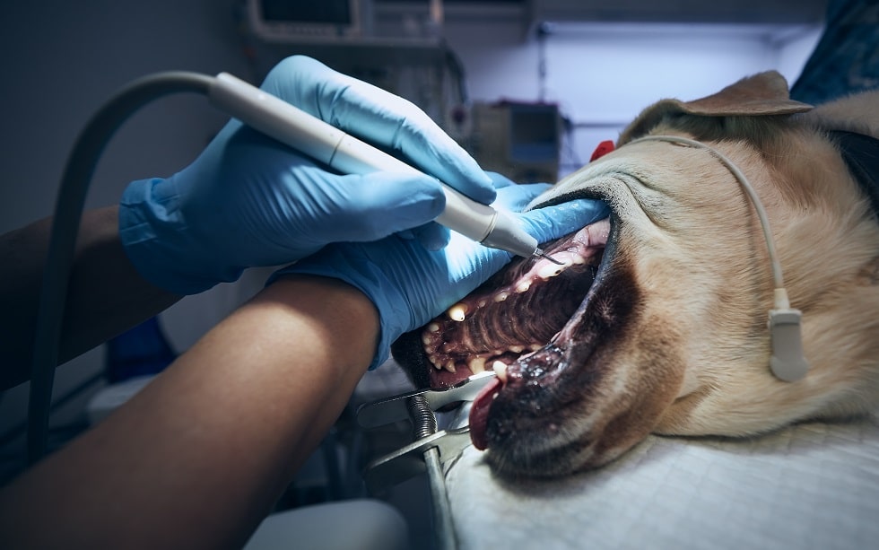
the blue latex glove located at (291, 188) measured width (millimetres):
89
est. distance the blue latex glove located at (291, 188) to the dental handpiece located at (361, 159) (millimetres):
37
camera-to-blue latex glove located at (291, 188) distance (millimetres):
218
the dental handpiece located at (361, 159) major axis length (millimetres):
174
